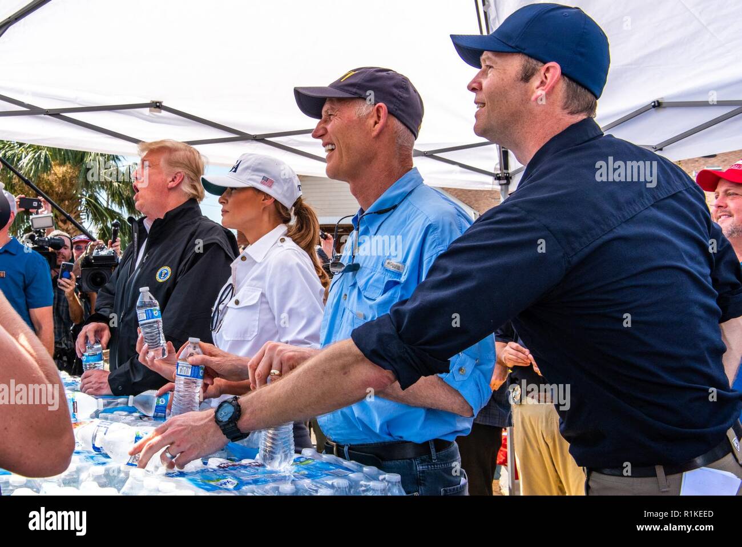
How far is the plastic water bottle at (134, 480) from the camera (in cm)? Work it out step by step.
Edges: (132, 469), (132, 495)
Physical size ≈ 7.4 cm
Size in the image = 495 - 469 = 26 px
Focal length ≈ 630 px
Depth = focal length * physical size / size in the image = 630 * 7.4 / 26 = 179.3 cm
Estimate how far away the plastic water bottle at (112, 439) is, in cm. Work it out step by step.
Edges: (74, 427), (142, 439)
Physical size ≈ 24.6 cm
Size in the image = sqrt((142 - 74)^2 + (439 - 427)^2) = 69 px
Depth = focal length * physical size / size in the image = 630 * 24.6 / 69 = 224.6 cm
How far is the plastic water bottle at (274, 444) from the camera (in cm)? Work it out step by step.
Edges: (282, 425), (282, 471)
Physical size ≈ 14.7 cm
Size in the image = 471 - 425 = 46 px
Depth = focal length * physical size / size in the image = 630 * 14.7 / 46 = 201.3 cm
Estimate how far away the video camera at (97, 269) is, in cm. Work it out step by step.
Edges: (97, 246), (97, 292)
Physical size ≈ 34.1 cm
Size in the image = 292 - 246 = 46 px
Depth = focal length * physical size / size in the image = 630 * 34.1 / 46 = 467.0 cm
